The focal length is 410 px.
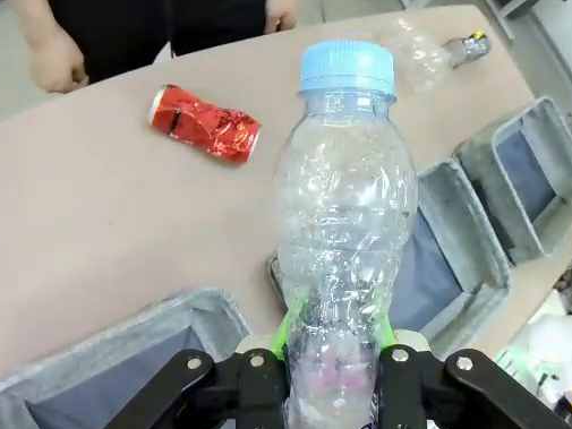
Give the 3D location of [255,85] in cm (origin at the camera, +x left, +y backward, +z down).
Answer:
(4.2, -53.0, -17.2)

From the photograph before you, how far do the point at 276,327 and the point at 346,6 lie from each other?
6.471ft

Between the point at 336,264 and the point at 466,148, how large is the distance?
582 millimetres

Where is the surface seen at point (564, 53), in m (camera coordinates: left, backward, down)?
(-2.340, -2.721, -1.361)

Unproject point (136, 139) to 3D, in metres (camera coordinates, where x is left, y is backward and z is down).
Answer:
(0.175, -0.454, -0.086)

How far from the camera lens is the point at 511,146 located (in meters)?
0.692

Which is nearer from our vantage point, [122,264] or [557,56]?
[122,264]

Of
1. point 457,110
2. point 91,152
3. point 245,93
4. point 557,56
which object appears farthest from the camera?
point 557,56

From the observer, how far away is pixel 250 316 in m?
0.452

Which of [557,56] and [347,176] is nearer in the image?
[347,176]

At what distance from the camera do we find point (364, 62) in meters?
0.108

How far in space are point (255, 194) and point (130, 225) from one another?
0.152m

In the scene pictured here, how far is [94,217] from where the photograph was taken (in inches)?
16.41

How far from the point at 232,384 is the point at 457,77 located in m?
0.743

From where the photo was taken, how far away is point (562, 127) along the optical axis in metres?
0.672

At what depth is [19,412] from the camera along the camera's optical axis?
322 mm

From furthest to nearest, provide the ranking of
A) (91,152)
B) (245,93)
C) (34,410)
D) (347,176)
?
(245,93)
(91,152)
(34,410)
(347,176)

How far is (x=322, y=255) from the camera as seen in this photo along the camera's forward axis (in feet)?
0.341

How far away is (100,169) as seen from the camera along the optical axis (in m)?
0.431

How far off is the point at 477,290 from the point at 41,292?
56.8cm

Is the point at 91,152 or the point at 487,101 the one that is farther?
the point at 487,101

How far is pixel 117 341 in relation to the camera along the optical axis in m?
0.371

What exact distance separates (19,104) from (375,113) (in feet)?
5.042
